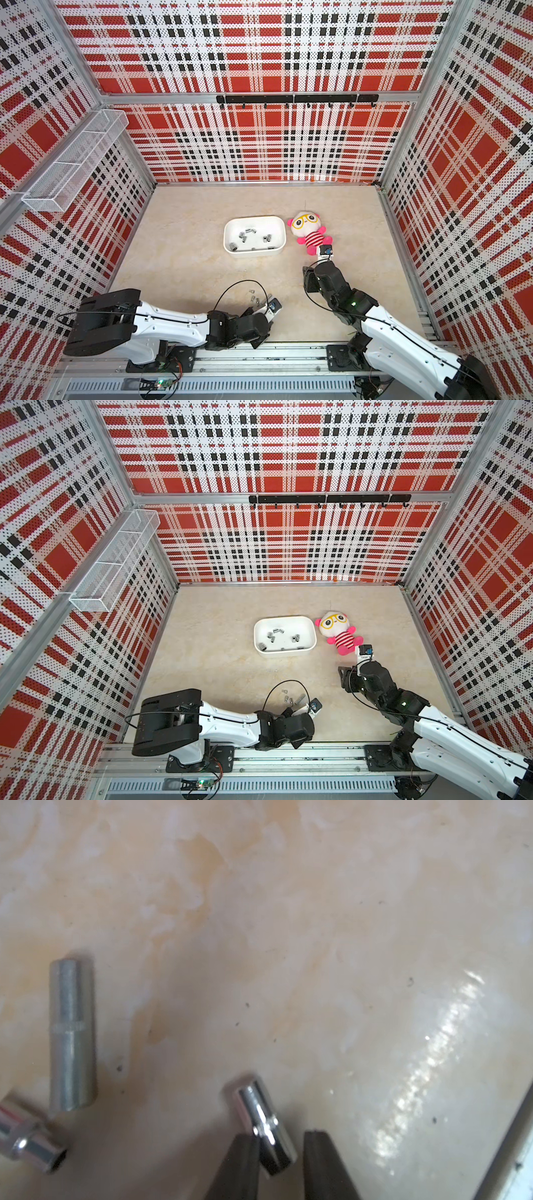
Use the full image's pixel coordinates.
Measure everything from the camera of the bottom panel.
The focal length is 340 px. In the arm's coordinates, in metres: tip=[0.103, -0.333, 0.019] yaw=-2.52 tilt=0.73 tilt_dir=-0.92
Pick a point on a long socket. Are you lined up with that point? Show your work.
Long socket: pixel (71, 1038)
Spot straight below the gripper: (278, 1142)
Gap right in the image: about -0.066 m
Gap up in the image: about 0.029 m
Image right, in the arm's axes = (cos(yaw), sin(yaw)) = (cos(-2.52), sin(-2.52)) = (-0.813, -0.582)
Image up, in the arm's axes = (-sin(yaw), cos(yaw)) = (0.582, -0.813)
Move = gap right * image right + gap up * image up = -0.066 * (-0.813, -0.582) + 0.029 * (0.582, -0.813) = (0.071, 0.015) m
New position = tip + move = (0.103, -0.333) + (0.071, 0.015) = (0.174, -0.318) m
Distance to move = sqrt(0.071^2 + 0.015^2) = 0.073 m
Lined up (within 0.02 m)? 0.073 >= 0.02, so no
